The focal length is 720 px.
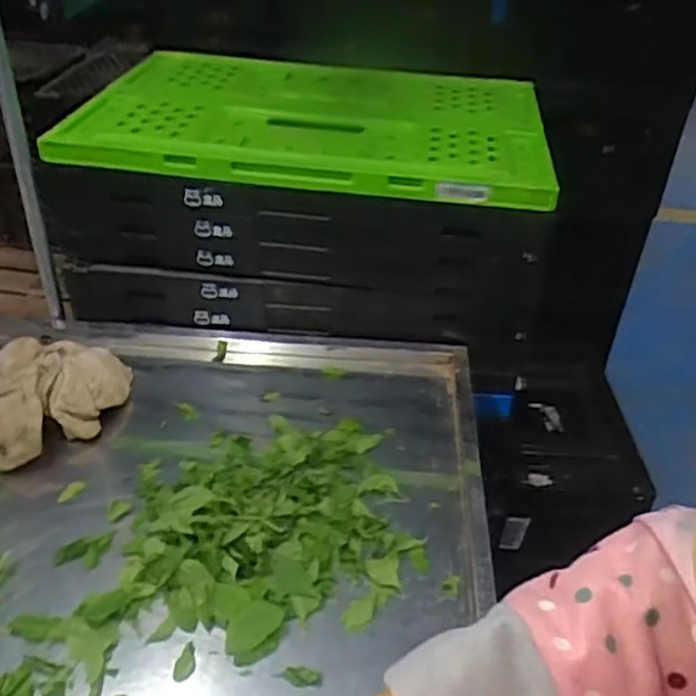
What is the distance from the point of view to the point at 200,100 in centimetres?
90.8

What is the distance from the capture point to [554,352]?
1373mm

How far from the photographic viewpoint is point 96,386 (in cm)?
80.2

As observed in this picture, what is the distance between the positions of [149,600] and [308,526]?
0.155 metres

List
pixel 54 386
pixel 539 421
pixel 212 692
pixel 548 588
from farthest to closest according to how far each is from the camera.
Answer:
pixel 539 421
pixel 54 386
pixel 212 692
pixel 548 588

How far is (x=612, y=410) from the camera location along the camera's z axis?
1.298m

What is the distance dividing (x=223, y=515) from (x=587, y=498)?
2.104 feet

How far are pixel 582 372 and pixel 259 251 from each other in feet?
2.418

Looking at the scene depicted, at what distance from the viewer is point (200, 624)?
2.026 ft

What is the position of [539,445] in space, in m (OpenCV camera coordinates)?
(0.317, 0.162, 1.193)

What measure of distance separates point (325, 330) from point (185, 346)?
0.588 ft

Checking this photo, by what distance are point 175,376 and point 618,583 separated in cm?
69.5

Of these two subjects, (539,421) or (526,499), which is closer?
(526,499)

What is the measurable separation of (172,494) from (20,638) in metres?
0.175

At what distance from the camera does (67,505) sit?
28.25 inches

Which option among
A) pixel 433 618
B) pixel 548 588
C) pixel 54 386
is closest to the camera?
pixel 548 588

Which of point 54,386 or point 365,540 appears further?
point 54,386

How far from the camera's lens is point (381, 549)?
26.96 inches

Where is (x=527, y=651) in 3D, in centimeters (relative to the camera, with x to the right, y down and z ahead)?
(8.5, 14.3, 34.0)

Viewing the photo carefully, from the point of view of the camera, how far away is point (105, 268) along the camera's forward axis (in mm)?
882

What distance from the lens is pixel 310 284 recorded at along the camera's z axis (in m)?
0.889

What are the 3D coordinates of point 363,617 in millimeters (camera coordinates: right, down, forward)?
(13, 237, 633)

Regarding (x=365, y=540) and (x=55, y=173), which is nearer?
(x=365, y=540)
